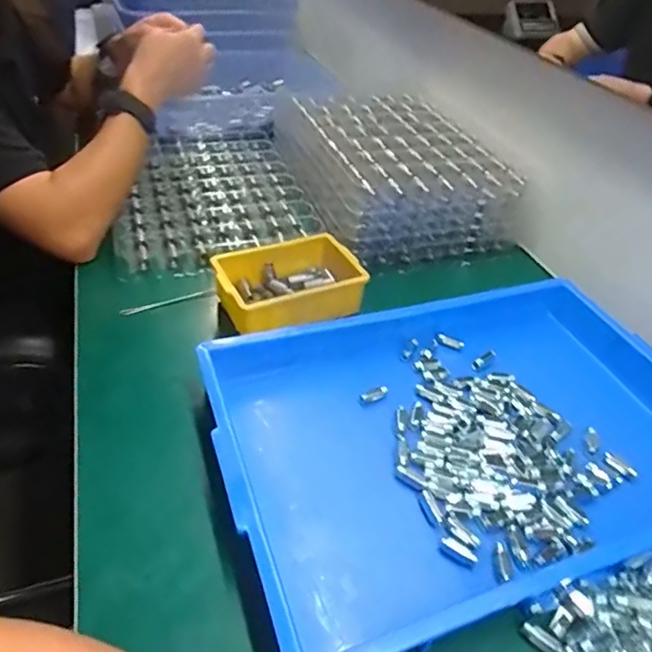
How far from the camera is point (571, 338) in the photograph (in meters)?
0.57

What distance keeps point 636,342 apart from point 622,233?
0.596 ft

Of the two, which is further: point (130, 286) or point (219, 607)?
point (130, 286)

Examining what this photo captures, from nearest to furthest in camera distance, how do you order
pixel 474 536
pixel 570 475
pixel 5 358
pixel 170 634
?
pixel 170 634 < pixel 474 536 < pixel 570 475 < pixel 5 358

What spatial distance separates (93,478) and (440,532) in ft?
0.90

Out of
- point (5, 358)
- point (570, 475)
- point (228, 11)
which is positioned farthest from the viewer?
point (228, 11)

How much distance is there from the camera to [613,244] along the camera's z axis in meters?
0.68

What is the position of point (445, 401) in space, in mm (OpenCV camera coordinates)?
(112, 71, 511)

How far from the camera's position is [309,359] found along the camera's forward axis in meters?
0.52

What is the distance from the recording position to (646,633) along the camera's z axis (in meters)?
0.35

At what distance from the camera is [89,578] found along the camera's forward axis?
0.37 metres

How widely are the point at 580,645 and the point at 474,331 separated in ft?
1.00

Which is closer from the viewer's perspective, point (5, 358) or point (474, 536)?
point (474, 536)

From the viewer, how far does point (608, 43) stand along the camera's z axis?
147.5cm

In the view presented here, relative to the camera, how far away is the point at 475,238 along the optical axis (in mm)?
704

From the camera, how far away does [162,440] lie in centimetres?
47.0

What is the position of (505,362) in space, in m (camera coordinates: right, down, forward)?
(0.186, 0.038, 0.562)

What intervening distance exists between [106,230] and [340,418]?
1.242 ft

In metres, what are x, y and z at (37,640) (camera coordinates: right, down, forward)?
(-0.155, 0.169, 0.292)

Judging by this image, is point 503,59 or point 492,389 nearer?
point 492,389

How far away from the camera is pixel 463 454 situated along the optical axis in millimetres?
460

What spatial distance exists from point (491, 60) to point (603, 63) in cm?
92.0

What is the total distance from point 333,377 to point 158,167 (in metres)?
0.49
